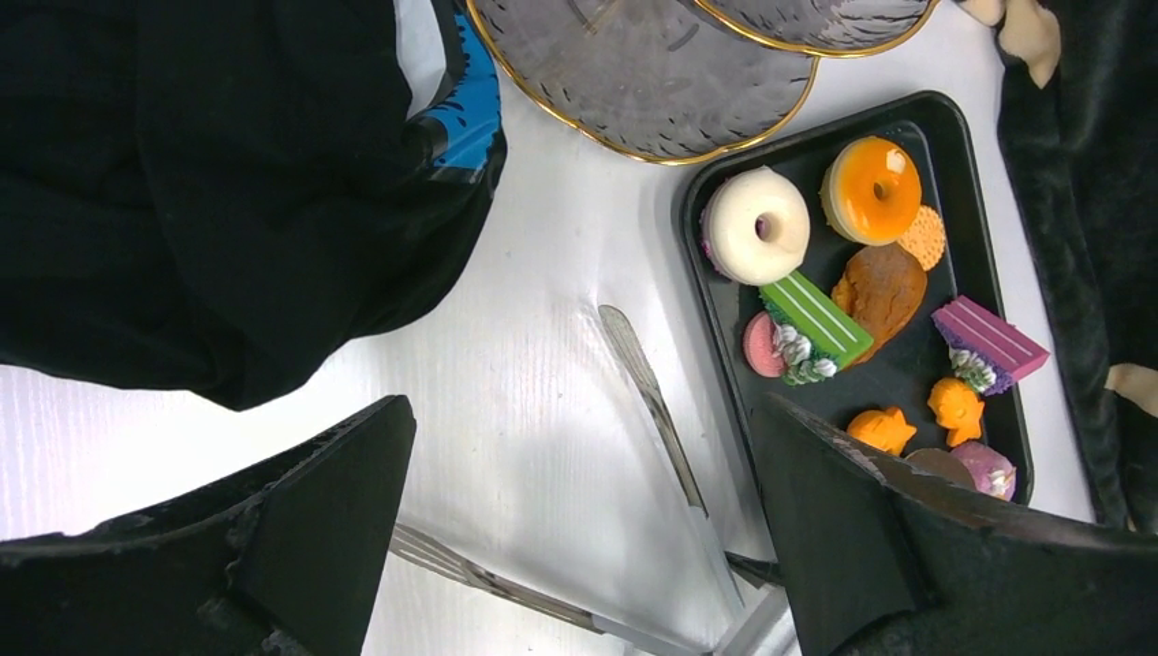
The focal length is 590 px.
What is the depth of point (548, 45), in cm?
32.2
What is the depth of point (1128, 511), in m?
0.52
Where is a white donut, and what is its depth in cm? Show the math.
Location: (758, 226)
Endpoints: (739, 176), (774, 281)
Size in pixels = √((774 - 739)² + (281 - 176)²) = 111 px
Real size ≈ 6.6 cm
Depth = focal length · real size / size in pixels = 590 · 6.6 / 111 = 35.1 cm
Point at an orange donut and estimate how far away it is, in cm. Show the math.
Location: (870, 194)
Endpoints: (842, 236), (903, 150)
Size in pixels = √((903 - 842)² + (236 - 150)²) = 105 px
Real size ≈ 6.9 cm
Depth = focal length · real size / size in pixels = 590 · 6.9 / 105 = 38.8 cm
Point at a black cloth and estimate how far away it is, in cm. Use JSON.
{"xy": [231, 231], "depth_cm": 21.7}
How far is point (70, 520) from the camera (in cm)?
26.7
